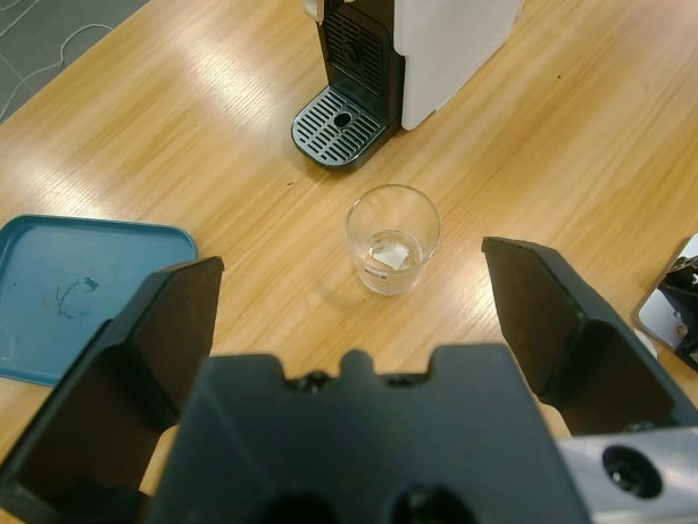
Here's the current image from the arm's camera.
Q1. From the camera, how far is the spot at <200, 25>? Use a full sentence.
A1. The spot at <200, 25> has a depth from the camera of 45.3 cm.

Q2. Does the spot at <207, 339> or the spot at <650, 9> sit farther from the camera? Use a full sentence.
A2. Of the spot at <207, 339> and the spot at <650, 9>, the one with the larger depth is the spot at <650, 9>.

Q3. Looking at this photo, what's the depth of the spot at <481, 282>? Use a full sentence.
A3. In this image, the depth of the spot at <481, 282> is roughly 31.5 cm.

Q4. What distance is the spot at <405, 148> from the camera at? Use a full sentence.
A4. Seen from the camera, the spot at <405, 148> lies at a depth of 36.8 cm.

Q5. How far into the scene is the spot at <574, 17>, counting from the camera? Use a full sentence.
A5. The camera sees the spot at <574, 17> at a depth of 40.2 cm.

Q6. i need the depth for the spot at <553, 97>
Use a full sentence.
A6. The distance between the camera and the spot at <553, 97> comes out to 37.0 cm.

